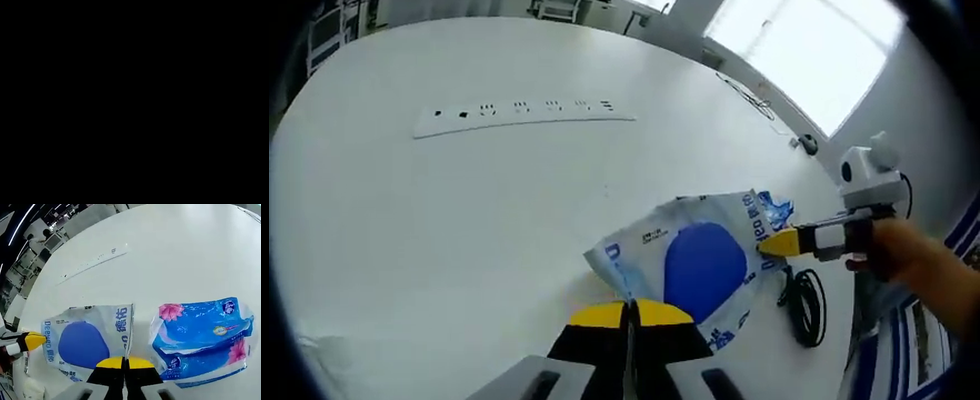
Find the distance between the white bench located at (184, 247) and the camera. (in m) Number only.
0.20
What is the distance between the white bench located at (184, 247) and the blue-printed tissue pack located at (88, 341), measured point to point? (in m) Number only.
0.26
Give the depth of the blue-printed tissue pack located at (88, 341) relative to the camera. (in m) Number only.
0.14
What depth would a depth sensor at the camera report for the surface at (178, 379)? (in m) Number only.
0.09
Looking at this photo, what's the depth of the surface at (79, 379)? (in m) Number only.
0.14
